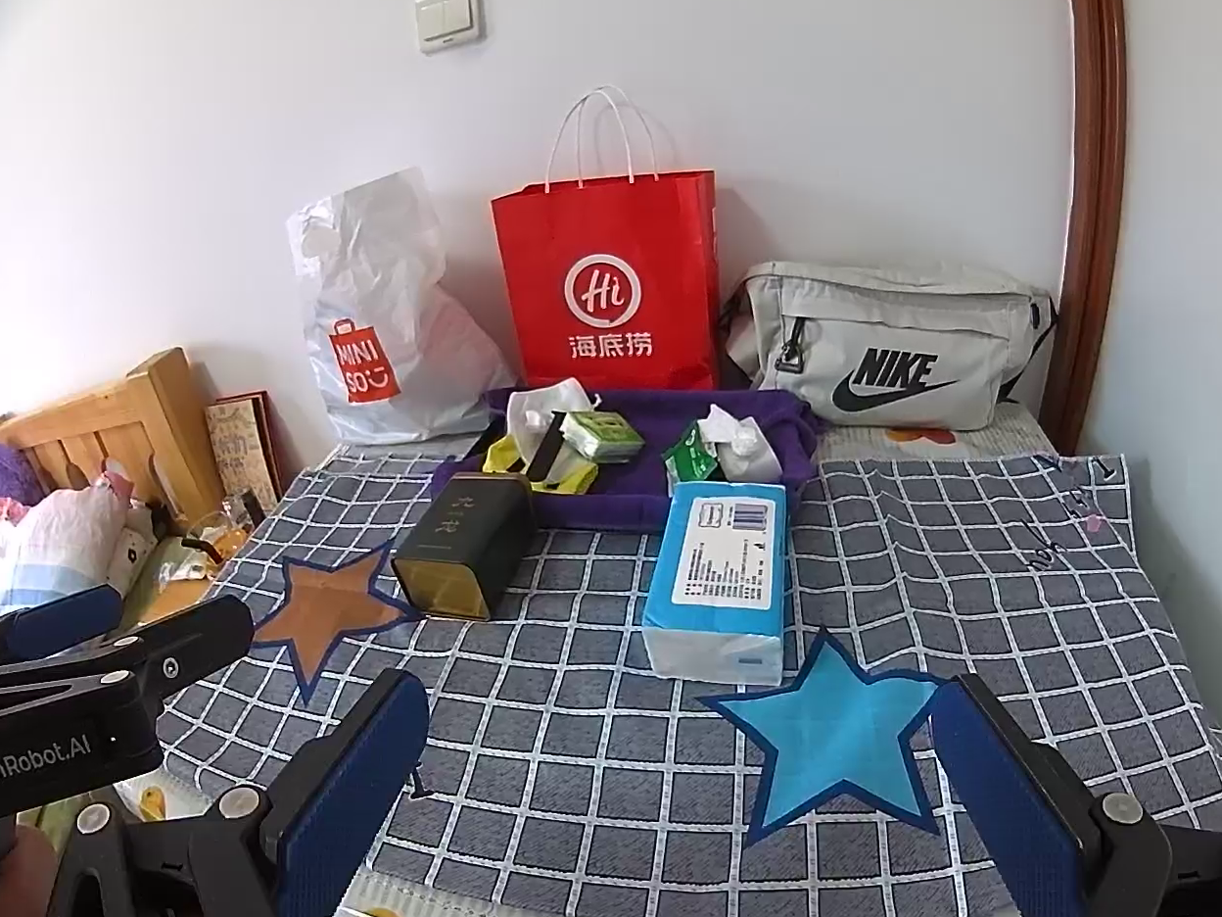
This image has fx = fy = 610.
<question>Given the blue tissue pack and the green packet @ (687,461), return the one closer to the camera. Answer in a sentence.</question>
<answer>Of the blue tissue pack and the green packet @ (687,461), the lower depth value goes to the blue tissue pack.</answer>
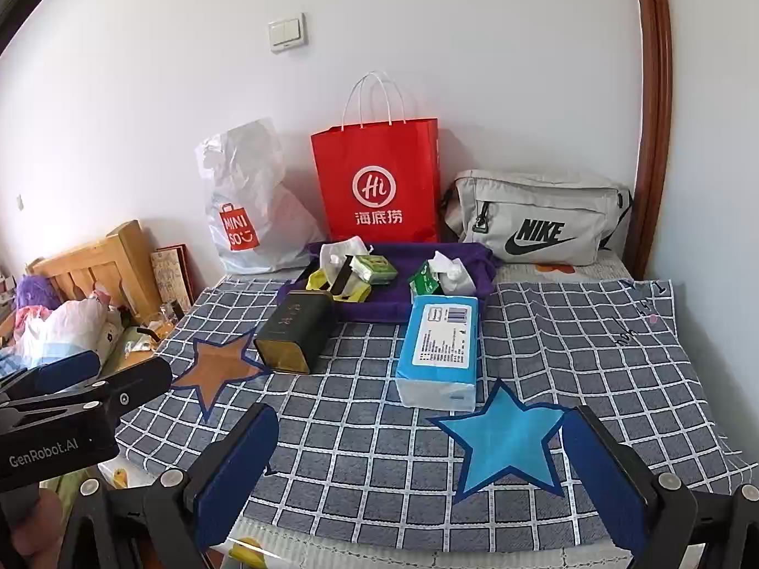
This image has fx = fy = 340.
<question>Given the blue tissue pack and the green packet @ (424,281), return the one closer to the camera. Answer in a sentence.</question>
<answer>Of the blue tissue pack and the green packet @ (424,281), the lower depth value goes to the blue tissue pack.</answer>
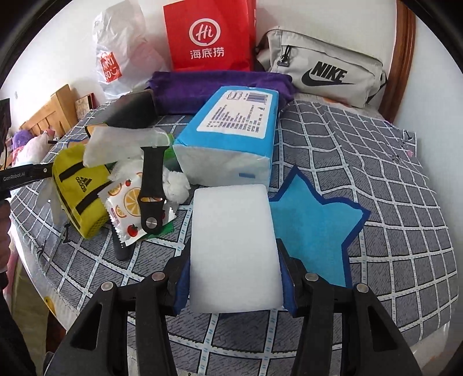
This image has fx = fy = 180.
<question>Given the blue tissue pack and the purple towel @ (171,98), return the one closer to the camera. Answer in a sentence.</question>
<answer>Of the blue tissue pack and the purple towel @ (171,98), the lower depth value goes to the blue tissue pack.</answer>
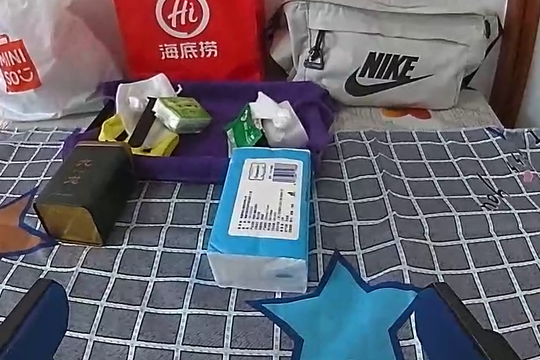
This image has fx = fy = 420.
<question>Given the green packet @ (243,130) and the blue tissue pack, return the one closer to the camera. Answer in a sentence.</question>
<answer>Of the green packet @ (243,130) and the blue tissue pack, the lower depth value goes to the blue tissue pack.</answer>
